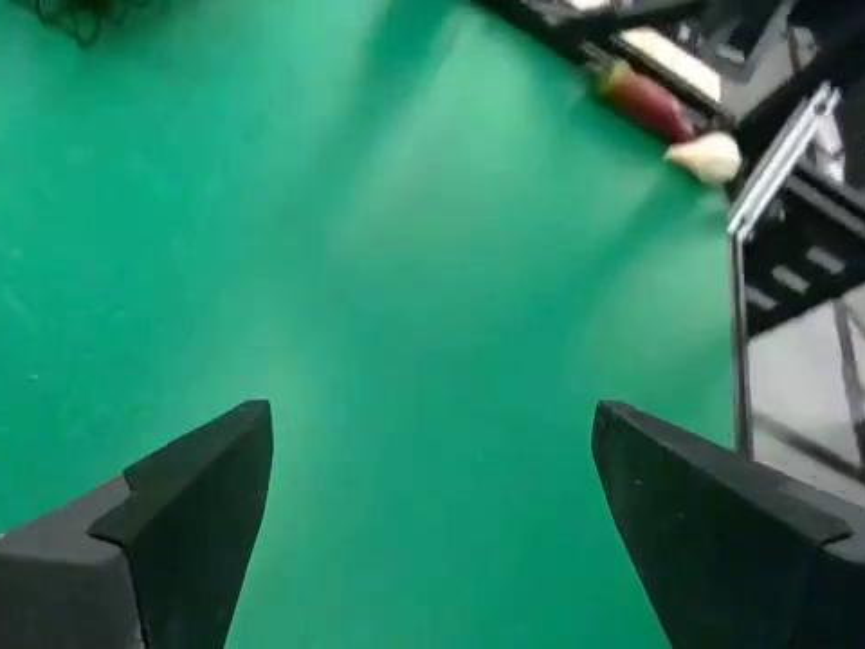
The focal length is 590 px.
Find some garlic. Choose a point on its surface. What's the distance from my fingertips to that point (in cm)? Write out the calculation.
Where the fingertips would meet: at (441, 432), depth ≈ 11.0 cm
Garlic: at (705, 155), depth ≈ 55.4 cm
Ahead = object depth - fingertip depth = 55.4 - 11.0 = 44.4 cm
Right of the fingertips ≈ 29.4 cm
Down from the fingertips ≈ -18.6 cm
Total distance = √(ahead² + right² + down²) = √(44.4² + 29.4² + (-18.6)²) = 56.4 cm
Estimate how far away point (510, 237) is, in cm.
42.8
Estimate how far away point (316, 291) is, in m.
0.34
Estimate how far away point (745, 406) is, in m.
0.44
